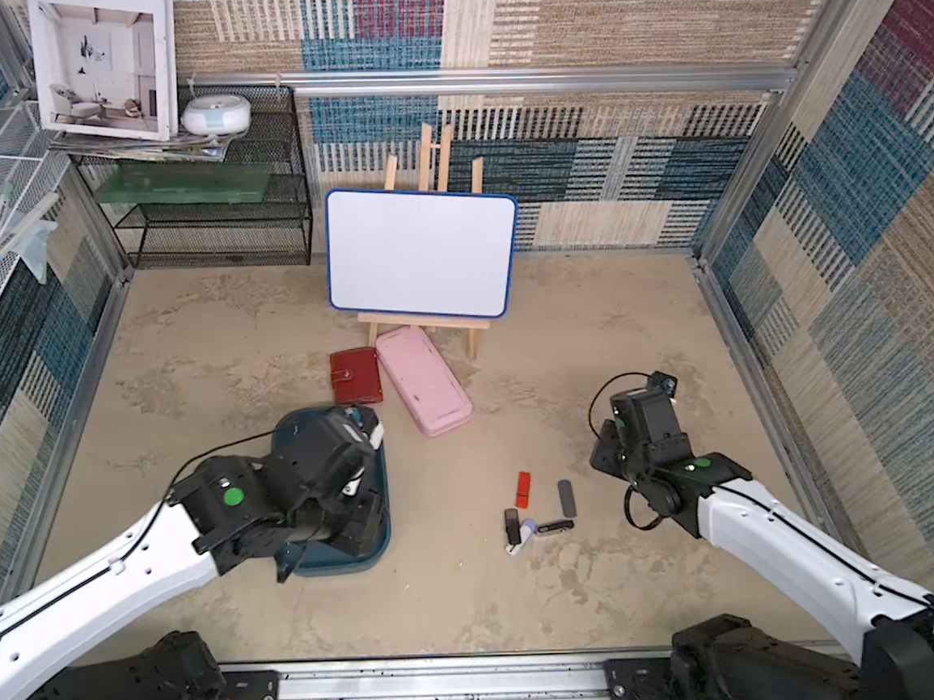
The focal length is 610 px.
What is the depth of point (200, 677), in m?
0.645
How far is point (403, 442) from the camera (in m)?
1.020
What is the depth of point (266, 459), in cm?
54.5
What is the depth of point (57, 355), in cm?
104.9
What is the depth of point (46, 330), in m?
1.014
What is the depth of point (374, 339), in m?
1.071
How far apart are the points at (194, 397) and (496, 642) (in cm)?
60.2
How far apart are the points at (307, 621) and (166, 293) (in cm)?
67.1
